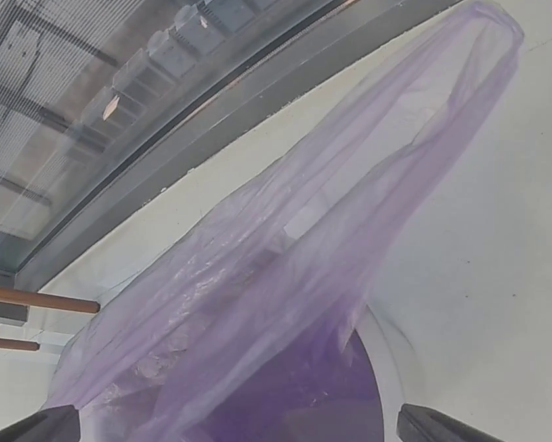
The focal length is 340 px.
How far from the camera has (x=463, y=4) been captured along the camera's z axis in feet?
1.378

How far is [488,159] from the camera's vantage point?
358 mm

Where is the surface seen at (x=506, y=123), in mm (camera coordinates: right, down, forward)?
(270, -115, 356)

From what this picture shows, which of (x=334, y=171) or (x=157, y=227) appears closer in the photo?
(x=334, y=171)

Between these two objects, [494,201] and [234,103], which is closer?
[494,201]

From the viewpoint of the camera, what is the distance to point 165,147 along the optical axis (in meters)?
0.590

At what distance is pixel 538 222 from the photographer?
313 millimetres

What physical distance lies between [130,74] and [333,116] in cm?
35.2

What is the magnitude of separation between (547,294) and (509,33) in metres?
0.327

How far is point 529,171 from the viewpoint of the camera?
1.085 ft

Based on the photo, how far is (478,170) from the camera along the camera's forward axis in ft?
1.188

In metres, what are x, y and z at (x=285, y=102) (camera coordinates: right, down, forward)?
(0.018, -0.188, 0.534)

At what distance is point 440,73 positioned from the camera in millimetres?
408

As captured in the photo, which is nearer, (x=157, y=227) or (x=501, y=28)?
(x=501, y=28)

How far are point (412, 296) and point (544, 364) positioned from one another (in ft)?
0.506

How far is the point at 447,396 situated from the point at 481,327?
0.262 feet

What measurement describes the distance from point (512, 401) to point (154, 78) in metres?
0.677

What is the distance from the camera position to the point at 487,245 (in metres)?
0.336

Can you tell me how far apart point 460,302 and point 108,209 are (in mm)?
659

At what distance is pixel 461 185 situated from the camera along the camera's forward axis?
14.48 inches

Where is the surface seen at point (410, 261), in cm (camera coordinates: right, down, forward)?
(15.2, 4.4, 37.4)
